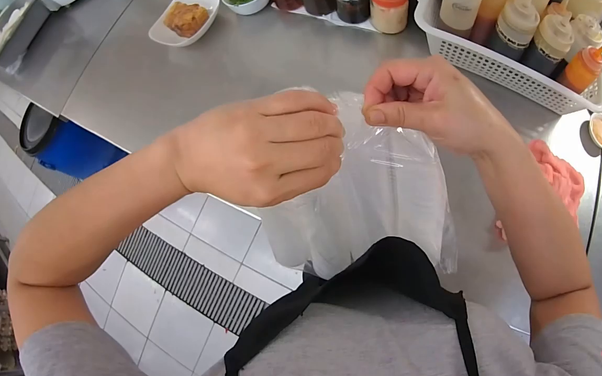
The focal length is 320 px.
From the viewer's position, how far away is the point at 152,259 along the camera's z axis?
1418 millimetres

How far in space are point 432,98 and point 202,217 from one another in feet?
4.55

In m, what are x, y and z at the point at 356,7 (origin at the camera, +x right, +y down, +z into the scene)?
(0.098, -0.321, 0.505)

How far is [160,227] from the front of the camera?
4.789 ft

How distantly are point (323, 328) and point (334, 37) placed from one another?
573mm

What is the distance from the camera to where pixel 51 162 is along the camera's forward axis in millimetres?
1085

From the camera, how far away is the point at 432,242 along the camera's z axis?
1.146 ft

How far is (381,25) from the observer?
1.637 feet

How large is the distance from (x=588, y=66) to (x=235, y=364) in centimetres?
54.4

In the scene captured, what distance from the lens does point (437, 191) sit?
11.59 inches

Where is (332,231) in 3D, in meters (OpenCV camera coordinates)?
(0.035, 0.049, 0.361)

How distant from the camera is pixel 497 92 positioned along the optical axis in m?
0.46

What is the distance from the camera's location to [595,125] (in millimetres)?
374

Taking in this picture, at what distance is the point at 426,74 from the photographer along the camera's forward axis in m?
0.20

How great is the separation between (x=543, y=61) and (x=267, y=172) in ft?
1.52

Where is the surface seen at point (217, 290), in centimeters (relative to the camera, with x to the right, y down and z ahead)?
(-36.4, 44.7, 132.1)
